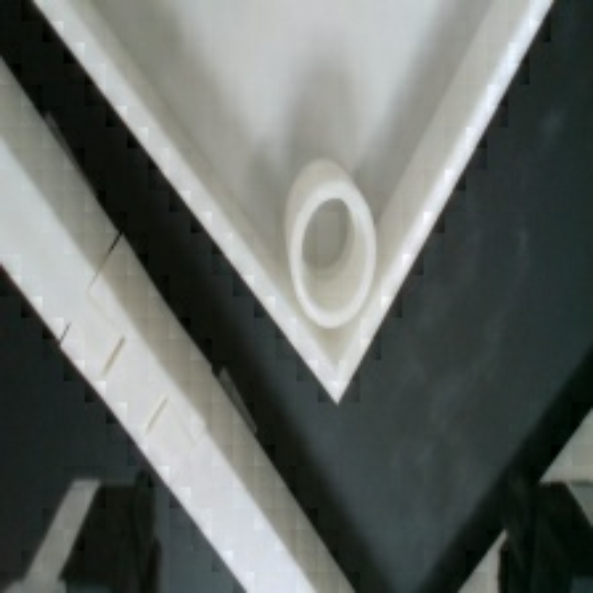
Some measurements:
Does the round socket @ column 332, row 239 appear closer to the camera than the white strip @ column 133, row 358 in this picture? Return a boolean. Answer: False
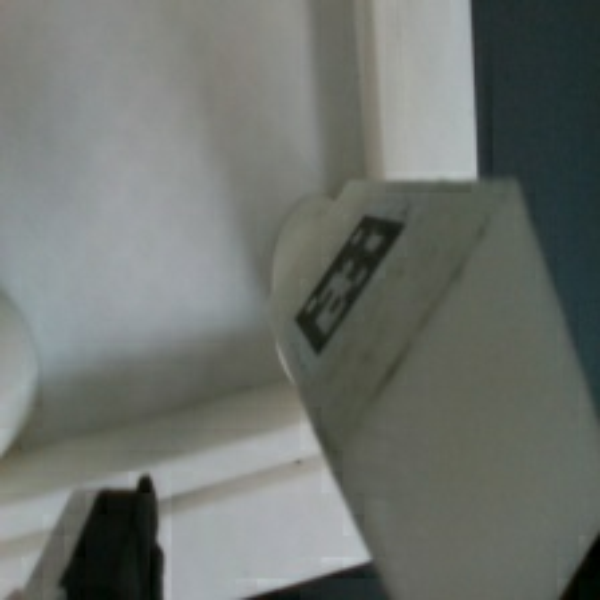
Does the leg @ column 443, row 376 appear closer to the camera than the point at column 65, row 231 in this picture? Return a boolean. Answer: True
